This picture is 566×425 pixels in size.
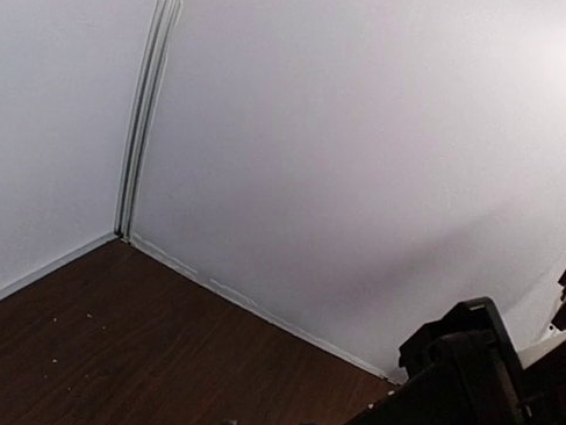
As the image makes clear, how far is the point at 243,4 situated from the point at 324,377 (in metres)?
0.667

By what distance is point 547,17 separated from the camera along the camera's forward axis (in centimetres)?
45.9

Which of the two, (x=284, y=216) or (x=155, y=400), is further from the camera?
(x=284, y=216)

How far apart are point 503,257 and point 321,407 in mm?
386

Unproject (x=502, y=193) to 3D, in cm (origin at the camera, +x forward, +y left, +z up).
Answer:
(55.7, -35.0, 3.5)

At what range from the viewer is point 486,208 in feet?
1.878

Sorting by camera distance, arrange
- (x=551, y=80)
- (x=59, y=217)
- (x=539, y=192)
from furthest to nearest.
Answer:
1. (x=59, y=217)
2. (x=539, y=192)
3. (x=551, y=80)

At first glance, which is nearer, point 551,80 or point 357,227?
point 551,80

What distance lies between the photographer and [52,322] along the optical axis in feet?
1.733

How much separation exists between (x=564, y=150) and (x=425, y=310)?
1.190 ft

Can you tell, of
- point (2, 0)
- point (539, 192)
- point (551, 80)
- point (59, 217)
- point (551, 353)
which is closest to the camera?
point (551, 353)

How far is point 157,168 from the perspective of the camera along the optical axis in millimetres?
782

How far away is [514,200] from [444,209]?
11.8 cm

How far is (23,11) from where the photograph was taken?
1.347 ft

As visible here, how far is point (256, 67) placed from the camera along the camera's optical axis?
0.652 m

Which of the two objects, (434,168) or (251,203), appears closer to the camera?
(434,168)

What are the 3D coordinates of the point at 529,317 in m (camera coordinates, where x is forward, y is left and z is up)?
(0.580, -0.437, -0.177)

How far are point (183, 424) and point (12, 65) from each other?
21.86 inches

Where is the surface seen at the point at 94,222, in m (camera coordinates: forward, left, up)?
(0.759, 0.396, -0.017)

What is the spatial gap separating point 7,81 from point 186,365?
50.3 centimetres

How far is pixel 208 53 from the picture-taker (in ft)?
2.221

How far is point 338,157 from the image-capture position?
2.104ft

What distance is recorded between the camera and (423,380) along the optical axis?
10.9 centimetres
